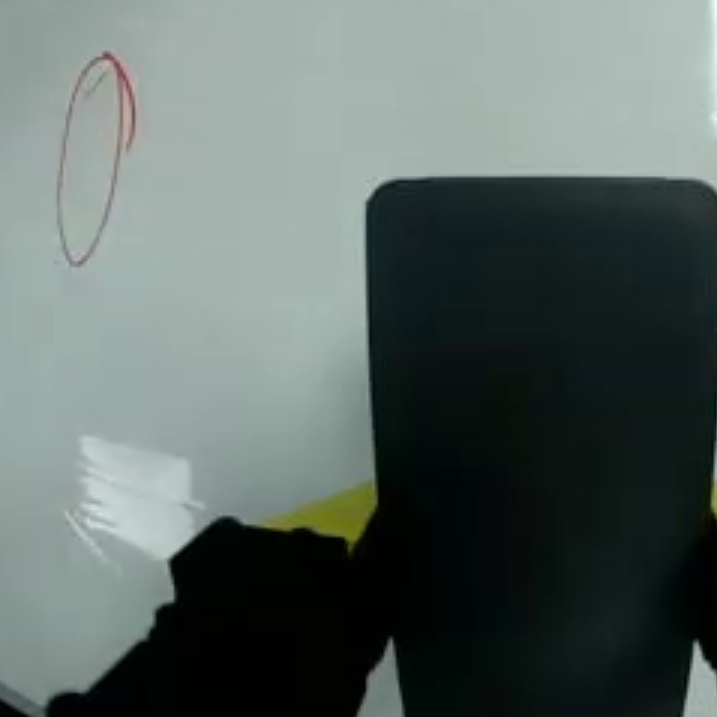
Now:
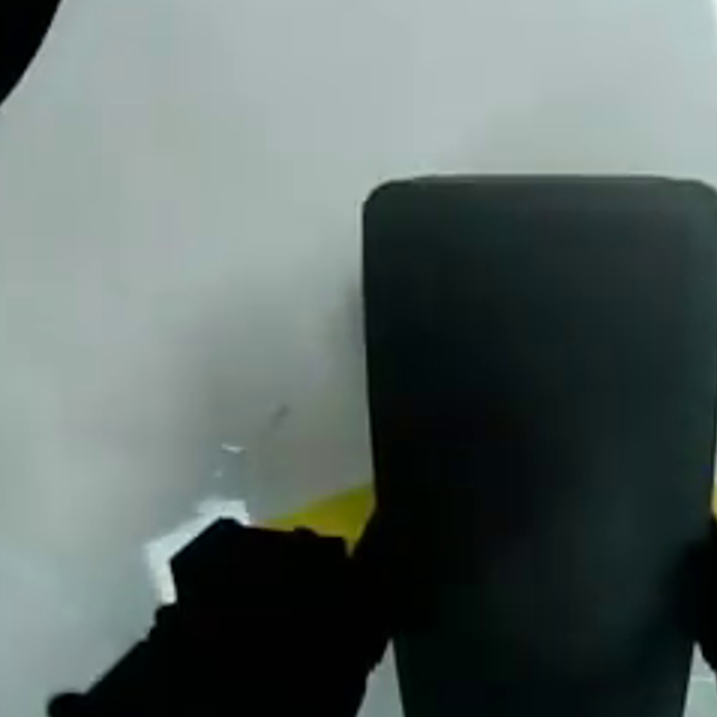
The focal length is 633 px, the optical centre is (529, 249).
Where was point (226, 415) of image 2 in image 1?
[81, 79]
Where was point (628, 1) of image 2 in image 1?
out of view
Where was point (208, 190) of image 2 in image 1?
out of view
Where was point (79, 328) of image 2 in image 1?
[34, 43]
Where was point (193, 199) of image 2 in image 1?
out of view
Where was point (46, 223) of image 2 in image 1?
out of view
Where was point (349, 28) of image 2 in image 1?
out of view
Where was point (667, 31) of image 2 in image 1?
out of view
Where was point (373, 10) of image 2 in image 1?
out of view
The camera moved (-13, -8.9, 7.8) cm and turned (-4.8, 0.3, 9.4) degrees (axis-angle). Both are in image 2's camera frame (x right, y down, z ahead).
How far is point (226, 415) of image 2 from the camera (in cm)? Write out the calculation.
Same point in image 1: (81, 79)
Lens distortion: too large to triangulate
Estimated depth ≈ 11.8 cm
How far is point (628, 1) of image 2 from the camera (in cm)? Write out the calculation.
Same point in image 1: out of view, so can't triangulate
Estimated depth ≈ 11.1 cm
